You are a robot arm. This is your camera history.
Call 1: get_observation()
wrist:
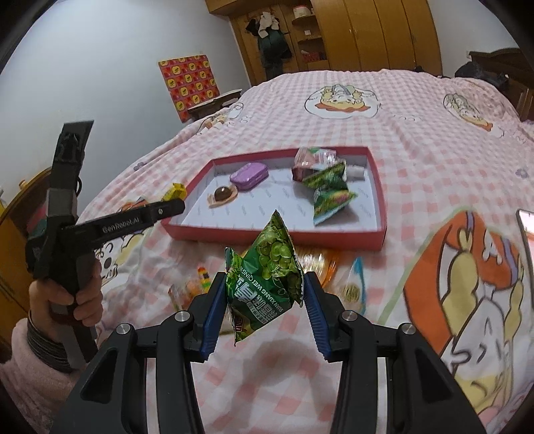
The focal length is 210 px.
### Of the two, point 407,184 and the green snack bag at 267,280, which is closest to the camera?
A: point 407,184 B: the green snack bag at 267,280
B: the green snack bag at 267,280

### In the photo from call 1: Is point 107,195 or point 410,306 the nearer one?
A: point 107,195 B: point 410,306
B: point 410,306

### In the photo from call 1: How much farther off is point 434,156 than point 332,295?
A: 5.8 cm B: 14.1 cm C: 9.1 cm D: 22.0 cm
B: 14.1 cm

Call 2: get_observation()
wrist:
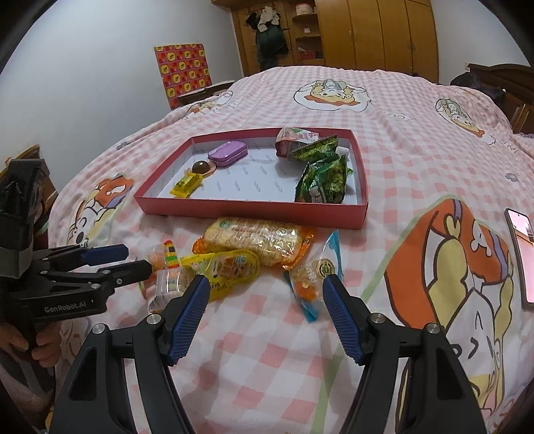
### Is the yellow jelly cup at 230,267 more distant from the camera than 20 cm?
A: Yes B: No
B: No

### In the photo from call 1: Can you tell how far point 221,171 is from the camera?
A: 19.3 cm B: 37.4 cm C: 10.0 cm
B: 37.4 cm

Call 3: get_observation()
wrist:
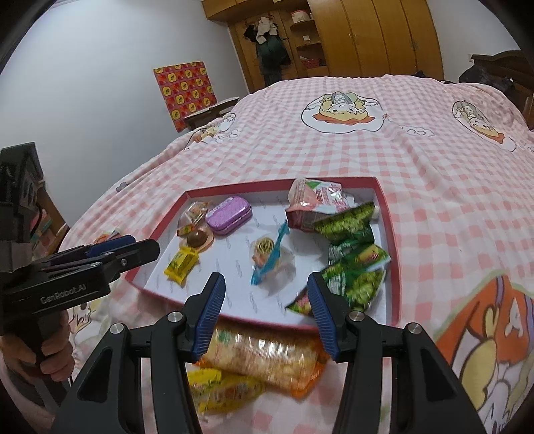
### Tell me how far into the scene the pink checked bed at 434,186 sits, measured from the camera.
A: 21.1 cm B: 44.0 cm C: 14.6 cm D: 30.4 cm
A: 21.1 cm

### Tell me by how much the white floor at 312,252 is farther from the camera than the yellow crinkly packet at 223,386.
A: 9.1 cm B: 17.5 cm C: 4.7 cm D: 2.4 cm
A: 9.1 cm

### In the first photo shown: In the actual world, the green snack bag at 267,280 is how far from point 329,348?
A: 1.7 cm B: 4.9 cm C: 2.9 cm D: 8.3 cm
B: 4.9 cm

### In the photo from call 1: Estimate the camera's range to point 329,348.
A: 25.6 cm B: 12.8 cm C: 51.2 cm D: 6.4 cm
D: 6.4 cm

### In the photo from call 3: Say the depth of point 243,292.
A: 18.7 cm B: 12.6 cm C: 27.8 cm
A: 18.7 cm

